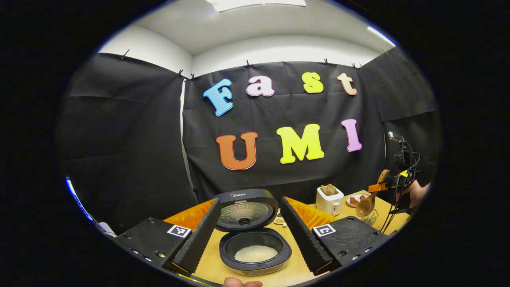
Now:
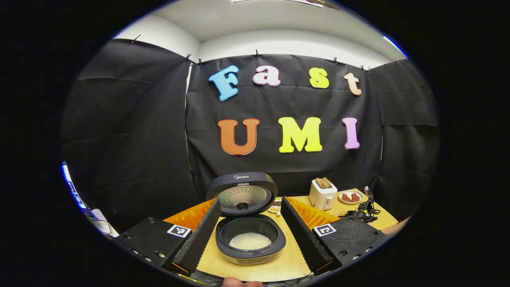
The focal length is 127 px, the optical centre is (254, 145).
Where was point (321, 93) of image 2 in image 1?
[317, 98]
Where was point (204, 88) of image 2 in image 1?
[199, 105]
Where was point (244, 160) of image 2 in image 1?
[246, 174]
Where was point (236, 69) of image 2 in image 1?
[229, 82]
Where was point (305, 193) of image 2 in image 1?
[310, 201]
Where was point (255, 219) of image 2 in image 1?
[259, 232]
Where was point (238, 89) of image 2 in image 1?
[233, 103]
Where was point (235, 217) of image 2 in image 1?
[238, 231]
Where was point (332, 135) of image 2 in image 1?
[332, 139]
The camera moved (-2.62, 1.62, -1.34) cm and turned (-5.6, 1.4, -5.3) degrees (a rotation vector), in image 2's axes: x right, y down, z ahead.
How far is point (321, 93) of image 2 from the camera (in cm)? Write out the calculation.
Same point in image 1: (317, 98)
Lens distortion: too large to triangulate
Depth by eye ≈ 86.0 cm
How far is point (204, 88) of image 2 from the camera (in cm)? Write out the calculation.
Same point in image 1: (199, 105)
Lens distortion: too large to triangulate
Depth by eye ≈ 94.0 cm
